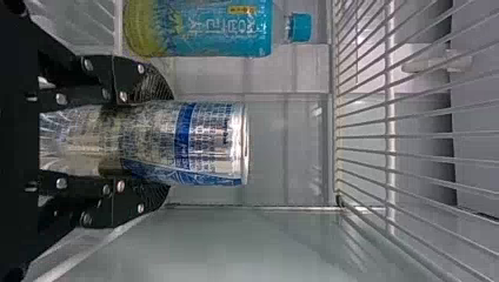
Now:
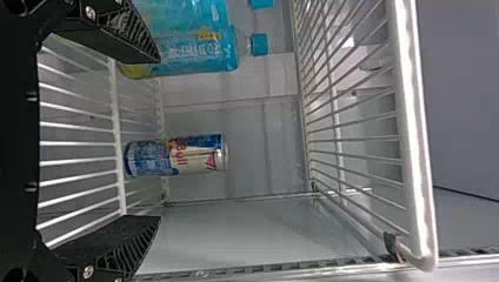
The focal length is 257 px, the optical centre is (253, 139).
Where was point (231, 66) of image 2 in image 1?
[263, 51]
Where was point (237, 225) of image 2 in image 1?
[257, 245]
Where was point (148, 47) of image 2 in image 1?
moved
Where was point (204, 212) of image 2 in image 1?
[212, 220]
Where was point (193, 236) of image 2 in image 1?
[204, 259]
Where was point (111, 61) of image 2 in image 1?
[118, 29]
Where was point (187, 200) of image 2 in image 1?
[192, 202]
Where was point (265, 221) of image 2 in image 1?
[291, 243]
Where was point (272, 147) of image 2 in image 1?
[293, 150]
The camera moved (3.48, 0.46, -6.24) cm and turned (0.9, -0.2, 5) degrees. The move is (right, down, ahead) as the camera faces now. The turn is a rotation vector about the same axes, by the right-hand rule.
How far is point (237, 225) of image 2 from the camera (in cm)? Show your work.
Same point in image 1: (257, 245)
Lens distortion: small
Without the rotation = (257, 245) rotated by (-0.9, 0.2, -5) degrees = (267, 249)
Disparity in x = 267 - 237 = 30 px
Pixels from centre = 267 - 253 = 14 px
Depth = (focal length · move right - pixels from centre · move ahead) / disparity = (257 · 3.48 - 14 · (-6.24)) / 30 = (894.36 - (-87.36)) / 30 = 981.72 / 30 = 32.7 cm
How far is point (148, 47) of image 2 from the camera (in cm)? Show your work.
Same point in image 1: it moved, so can't triangulate
Estimated depth ≈ 16.4 cm
